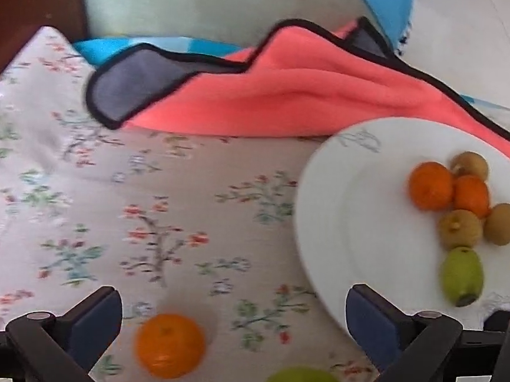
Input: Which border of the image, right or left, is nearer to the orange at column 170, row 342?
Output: Left
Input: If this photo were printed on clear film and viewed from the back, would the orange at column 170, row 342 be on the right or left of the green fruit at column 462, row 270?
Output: Right
